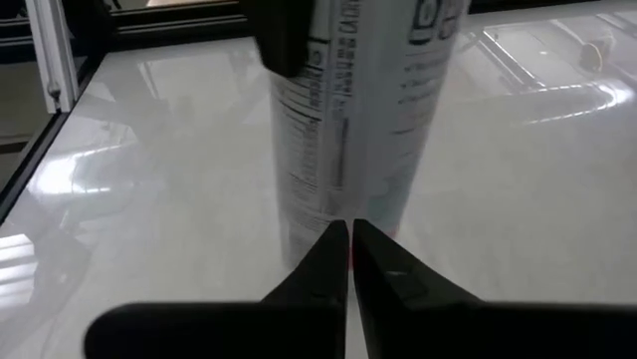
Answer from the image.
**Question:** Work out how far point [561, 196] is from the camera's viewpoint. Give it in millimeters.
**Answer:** 211

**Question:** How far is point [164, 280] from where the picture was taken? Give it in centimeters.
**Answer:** 18.9

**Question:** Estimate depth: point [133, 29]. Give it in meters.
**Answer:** 0.380

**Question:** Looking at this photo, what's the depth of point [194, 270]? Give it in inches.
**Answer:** 7.6

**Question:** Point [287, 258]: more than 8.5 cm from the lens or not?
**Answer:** Yes

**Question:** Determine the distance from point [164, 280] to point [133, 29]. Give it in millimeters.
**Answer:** 328

